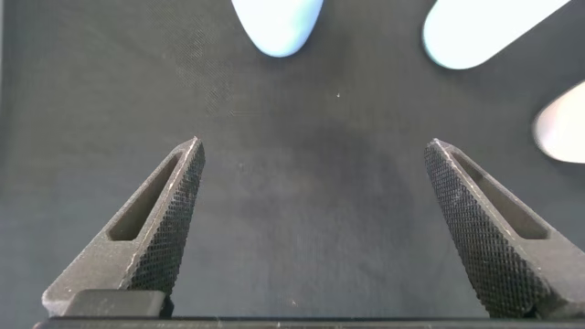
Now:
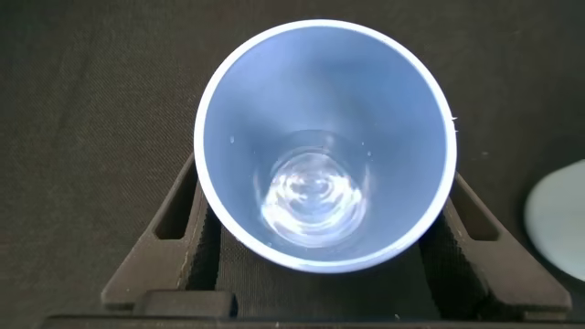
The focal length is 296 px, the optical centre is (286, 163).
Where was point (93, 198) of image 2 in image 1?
[116, 28]
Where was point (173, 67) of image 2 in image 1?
out of view
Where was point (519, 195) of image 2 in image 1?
[421, 21]
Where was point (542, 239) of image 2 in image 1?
[428, 44]
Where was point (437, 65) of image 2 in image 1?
out of view
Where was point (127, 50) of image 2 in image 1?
out of view
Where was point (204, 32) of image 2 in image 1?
out of view
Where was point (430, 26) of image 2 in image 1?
out of view
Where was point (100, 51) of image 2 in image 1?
out of view
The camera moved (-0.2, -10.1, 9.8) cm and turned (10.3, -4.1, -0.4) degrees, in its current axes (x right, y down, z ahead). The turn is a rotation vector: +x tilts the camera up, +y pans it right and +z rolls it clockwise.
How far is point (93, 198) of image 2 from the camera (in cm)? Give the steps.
In image 1: (116, 28)
Lens distortion: small
Corrected for the turn = (116, 28) rotated by (-10.3, 4.1, 0.4) degrees = (153, 91)
Parallax in y = 91 - 198 = -107 px
Pixels from centre = 91 - 163 = -72 px
Depth = (focal length * move down - pixels from centre * move ahead) / parallax = (296 * (-10.1) - (-72) * 9.8) / (-107) = (-2989.6 - (-705.6)) / (-107) = -2284 / (-107) = 21.3 cm
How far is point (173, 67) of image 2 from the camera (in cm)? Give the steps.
In image 1: out of view, so can't triangulate
Depth ~ 24.6 cm
